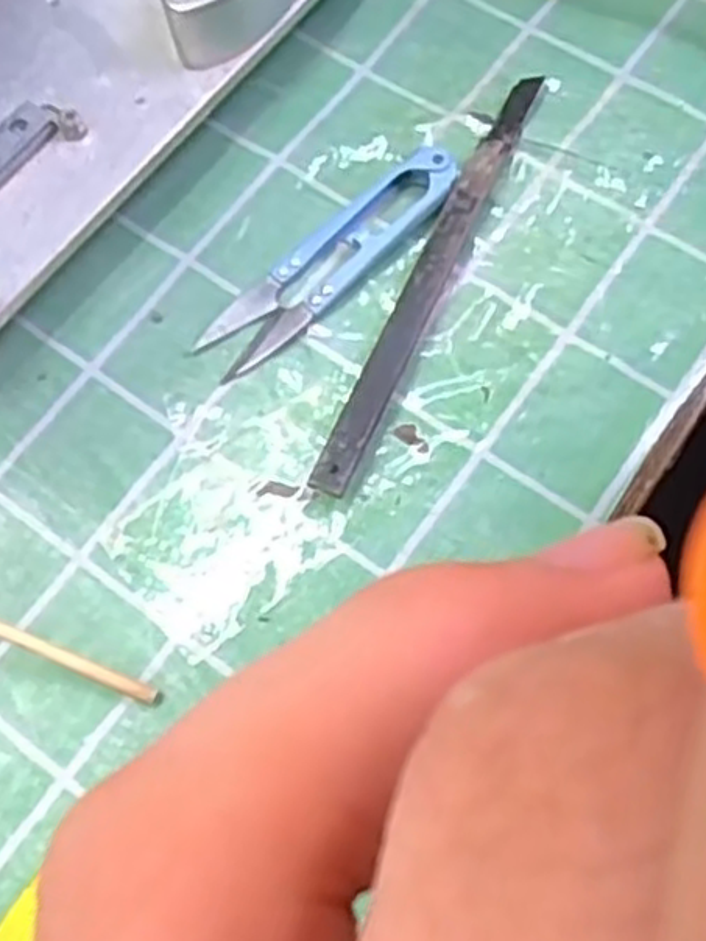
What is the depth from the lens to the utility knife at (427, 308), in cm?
31.9
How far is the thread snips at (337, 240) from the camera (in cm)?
32.1
